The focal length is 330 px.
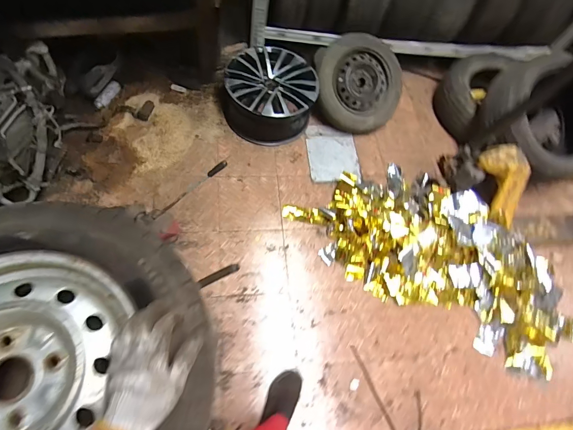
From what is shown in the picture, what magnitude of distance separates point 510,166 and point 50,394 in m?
1.573

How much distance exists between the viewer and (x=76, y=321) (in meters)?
0.496

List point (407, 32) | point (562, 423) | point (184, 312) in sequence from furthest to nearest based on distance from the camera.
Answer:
point (407, 32) → point (562, 423) → point (184, 312)

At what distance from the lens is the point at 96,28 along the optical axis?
1.394 m

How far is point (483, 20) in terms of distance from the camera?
62.22 inches

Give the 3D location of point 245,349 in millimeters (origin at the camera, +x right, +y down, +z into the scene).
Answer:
(-166, 533, 1318)

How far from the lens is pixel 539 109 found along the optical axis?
64.05 inches

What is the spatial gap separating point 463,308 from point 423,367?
1.077 ft

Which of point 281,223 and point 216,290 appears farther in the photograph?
point 281,223

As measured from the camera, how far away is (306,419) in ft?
4.100

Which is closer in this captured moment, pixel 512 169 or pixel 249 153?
pixel 512 169

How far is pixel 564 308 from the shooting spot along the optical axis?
1516 mm

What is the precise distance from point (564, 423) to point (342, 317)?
0.916 meters

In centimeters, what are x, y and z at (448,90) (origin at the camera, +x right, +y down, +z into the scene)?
(81.4, -62.8, 171.5)

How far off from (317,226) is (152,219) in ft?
2.396

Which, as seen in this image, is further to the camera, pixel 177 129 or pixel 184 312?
pixel 177 129

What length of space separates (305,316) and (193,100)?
3.774ft

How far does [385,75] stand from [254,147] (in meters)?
0.712

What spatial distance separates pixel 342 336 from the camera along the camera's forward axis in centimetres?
139.2

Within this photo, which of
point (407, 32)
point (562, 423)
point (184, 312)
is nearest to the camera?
point (184, 312)

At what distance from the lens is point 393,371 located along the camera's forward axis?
136.0cm

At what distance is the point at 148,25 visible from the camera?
4.805ft

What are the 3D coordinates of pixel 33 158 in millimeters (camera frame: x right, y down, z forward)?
(-966, -216, 1243)
